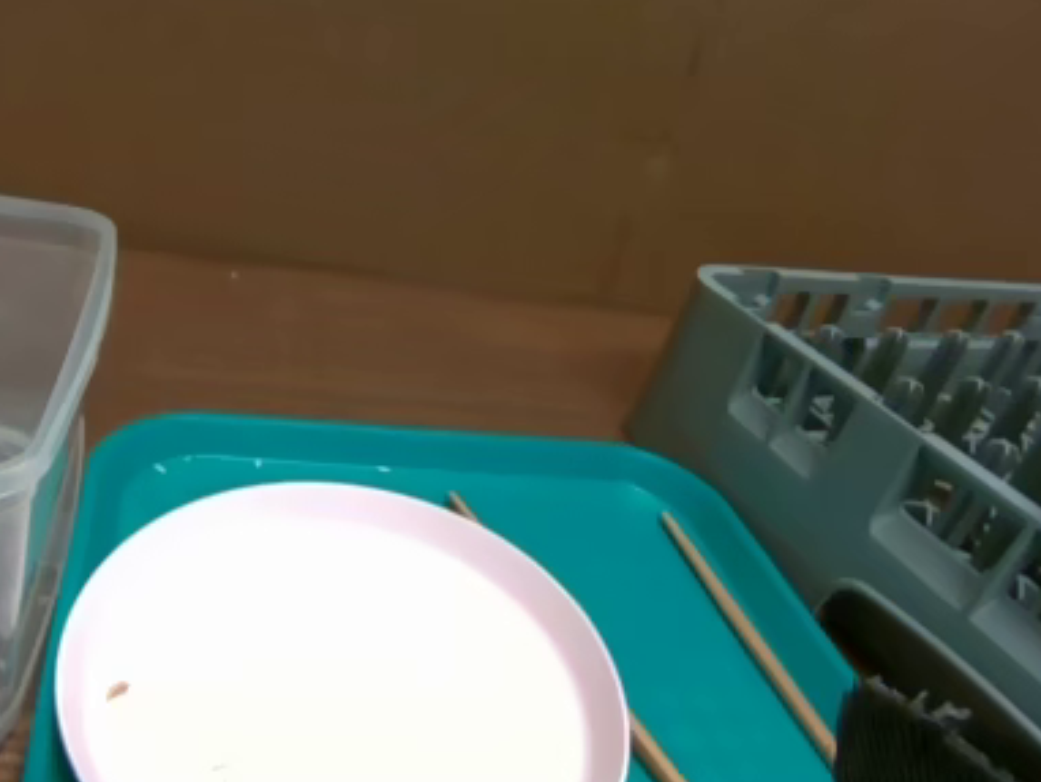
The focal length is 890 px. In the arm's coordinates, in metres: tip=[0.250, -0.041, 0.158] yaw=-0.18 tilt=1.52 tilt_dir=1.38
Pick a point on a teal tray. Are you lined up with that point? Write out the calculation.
Teal tray: at (570, 497)
Going straight down, the gripper lands: below the image
Offset right in the image ≈ 0.114 m
Offset up in the image ≈ 0.294 m
Image right, in the arm's axes = (cos(yaw), sin(yaw)) = (cos(-0.18), sin(-0.18)) = (0.984, -0.179)
Image up, in the arm's axes = (-sin(yaw), cos(yaw)) = (0.179, 0.984)
Move = offset right × image right + offset up × image up = 0.114 × (0.984, -0.179) + 0.294 × (0.179, 0.984) = (0.165, 0.269) m
New position = tip + move = (0.250, -0.041) + (0.165, 0.269) = (0.415, 0.228) m
Distance to move = √(0.165² + 0.269²) = 0.316 m
Lined up (within 0.02 m)? 0.316 ≥ 0.02, so no
